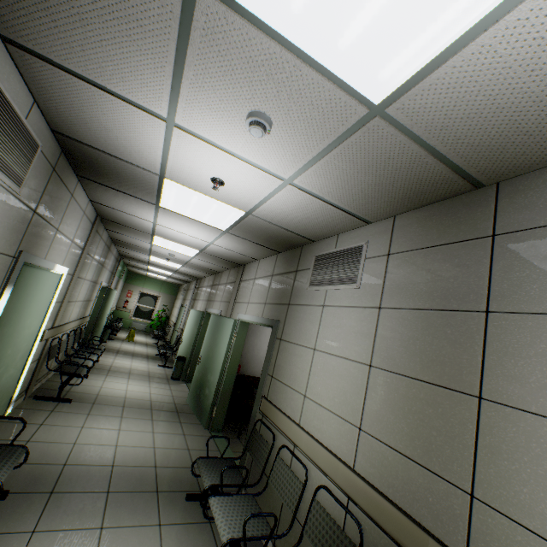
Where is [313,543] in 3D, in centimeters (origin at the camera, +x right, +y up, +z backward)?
(29, -199, -202)

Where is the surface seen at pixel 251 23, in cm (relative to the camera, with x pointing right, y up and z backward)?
(-10, 111, -121)

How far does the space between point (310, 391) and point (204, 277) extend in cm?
797

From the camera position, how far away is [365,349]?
235 cm

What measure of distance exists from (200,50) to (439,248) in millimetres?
1954

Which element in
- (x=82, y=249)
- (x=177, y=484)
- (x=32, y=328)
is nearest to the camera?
(x=177, y=484)

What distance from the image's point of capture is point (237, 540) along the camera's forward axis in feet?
6.75

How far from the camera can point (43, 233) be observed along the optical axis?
3107 mm

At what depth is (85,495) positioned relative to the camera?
276 cm

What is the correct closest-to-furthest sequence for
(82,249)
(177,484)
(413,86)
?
(413,86) → (177,484) → (82,249)

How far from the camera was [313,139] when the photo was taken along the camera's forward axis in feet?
5.90

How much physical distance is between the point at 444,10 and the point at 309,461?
10.2ft

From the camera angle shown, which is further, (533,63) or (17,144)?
(17,144)

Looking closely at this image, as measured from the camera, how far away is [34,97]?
6.84 feet

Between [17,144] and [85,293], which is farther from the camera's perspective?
[85,293]

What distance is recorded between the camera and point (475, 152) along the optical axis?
158 centimetres

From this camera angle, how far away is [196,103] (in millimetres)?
1744

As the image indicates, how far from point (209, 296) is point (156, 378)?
8.85 ft

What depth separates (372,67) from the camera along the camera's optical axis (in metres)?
1.26

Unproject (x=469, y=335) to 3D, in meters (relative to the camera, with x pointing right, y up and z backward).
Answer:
(1.19, -0.38, -1.66)

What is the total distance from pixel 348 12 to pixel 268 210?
203cm

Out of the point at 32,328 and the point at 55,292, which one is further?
the point at 55,292

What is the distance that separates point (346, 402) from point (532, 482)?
125cm
